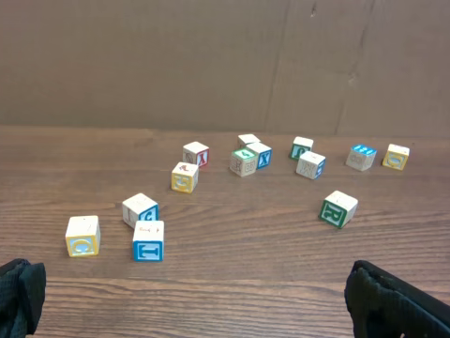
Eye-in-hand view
Would the small wooden cube at [148, 238] make it through a 6 centimetres-wide passage? Answer in JSON.
=> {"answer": true}
Using depth, how far is the small wooden cube at [148, 238] from the pale wooden cube at [140, 207], in centimetres? Answer in JSON.
=> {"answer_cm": 5.1}
How far is the pale wooden cube at [140, 207] from me, looking through this camera, in centimetres? Answer in JSON.
=> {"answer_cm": 34.6}
